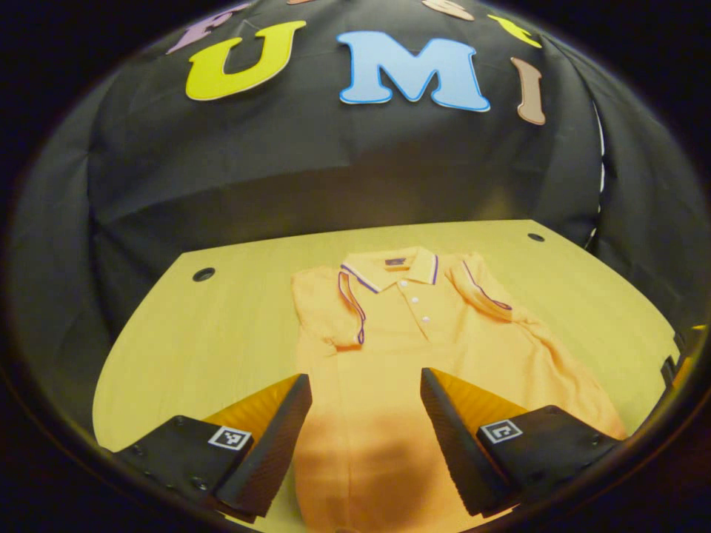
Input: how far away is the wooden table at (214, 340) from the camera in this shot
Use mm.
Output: Roughly 281 millimetres
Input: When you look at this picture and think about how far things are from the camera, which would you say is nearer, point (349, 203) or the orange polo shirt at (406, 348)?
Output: The orange polo shirt at (406, 348)
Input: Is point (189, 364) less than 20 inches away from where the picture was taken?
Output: Yep
